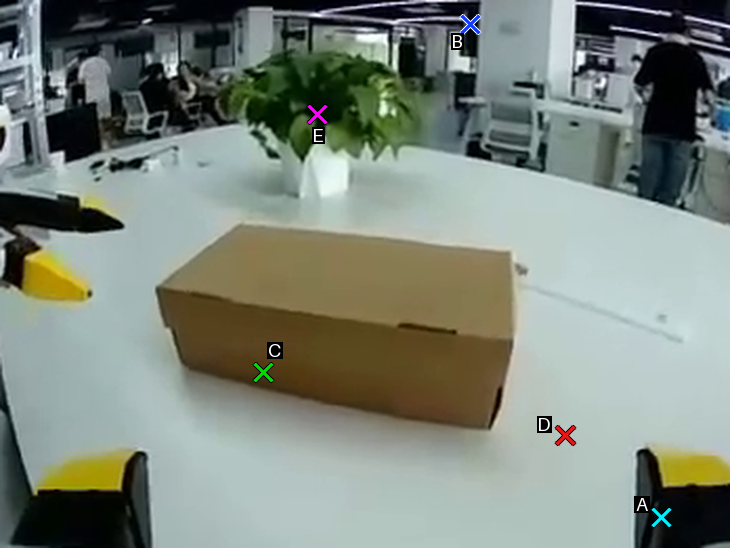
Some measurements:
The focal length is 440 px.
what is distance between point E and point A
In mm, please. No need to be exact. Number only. 779
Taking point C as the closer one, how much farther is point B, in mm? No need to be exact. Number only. 4911
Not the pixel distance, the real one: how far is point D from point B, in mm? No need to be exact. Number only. 6250
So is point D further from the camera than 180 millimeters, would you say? Yes.
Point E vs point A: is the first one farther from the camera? Yes.
